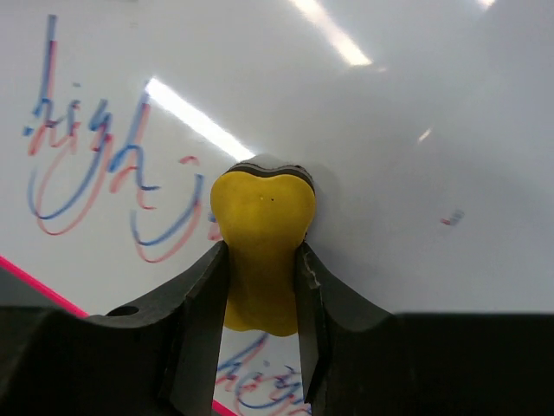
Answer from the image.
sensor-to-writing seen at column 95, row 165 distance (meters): 0.159
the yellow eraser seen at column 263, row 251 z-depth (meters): 0.130
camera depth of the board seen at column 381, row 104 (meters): 0.135
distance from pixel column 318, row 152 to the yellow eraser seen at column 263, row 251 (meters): 0.048
